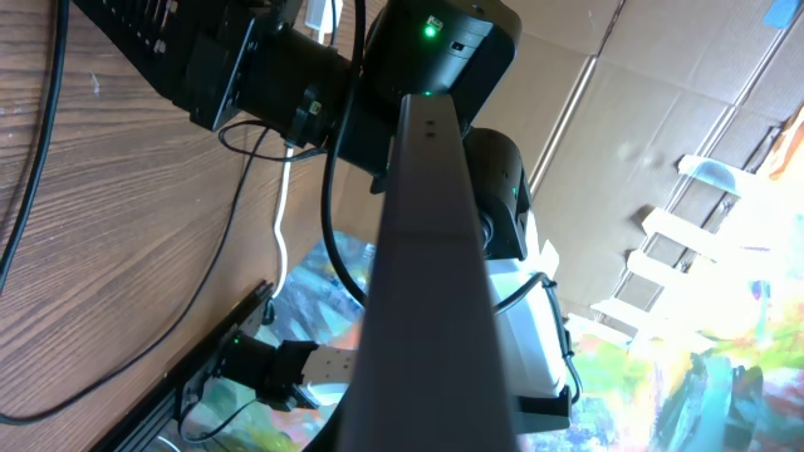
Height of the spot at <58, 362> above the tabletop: 0.0 cm
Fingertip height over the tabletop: 23.3 cm
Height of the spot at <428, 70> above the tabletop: 20.2 cm
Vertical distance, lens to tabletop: 22.8 cm
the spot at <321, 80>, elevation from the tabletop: 14.5 cm
